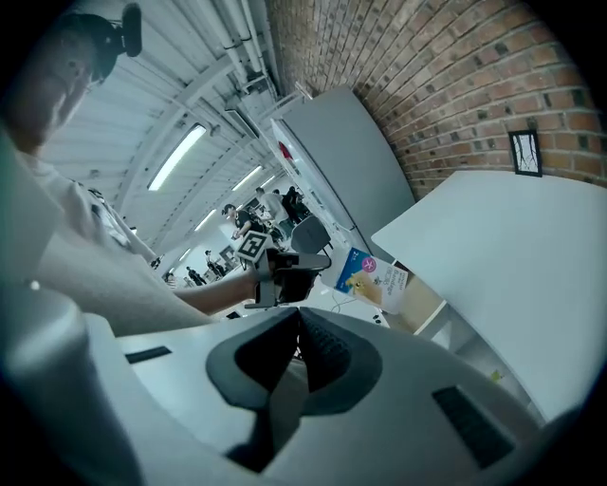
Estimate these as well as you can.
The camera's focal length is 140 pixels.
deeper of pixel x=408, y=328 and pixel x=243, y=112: pixel x=243, y=112
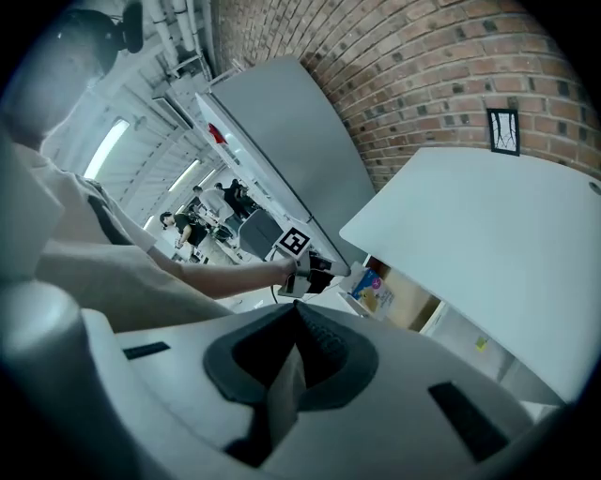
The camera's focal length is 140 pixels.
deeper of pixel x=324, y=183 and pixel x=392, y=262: pixel x=324, y=183
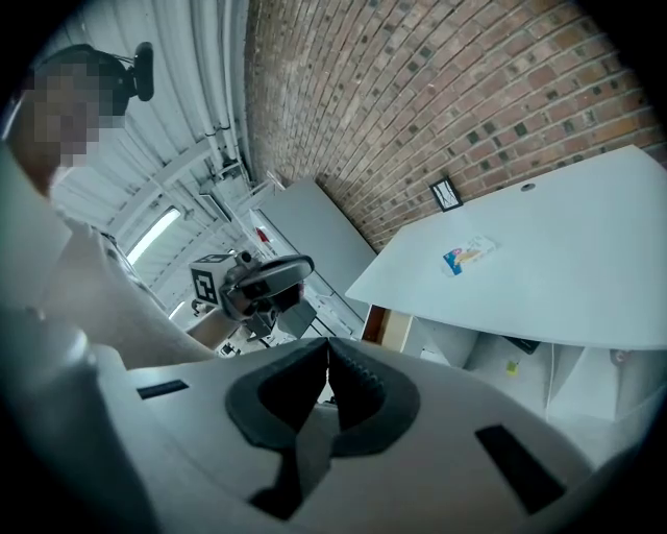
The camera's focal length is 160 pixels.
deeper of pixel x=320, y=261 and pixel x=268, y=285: pixel x=320, y=261
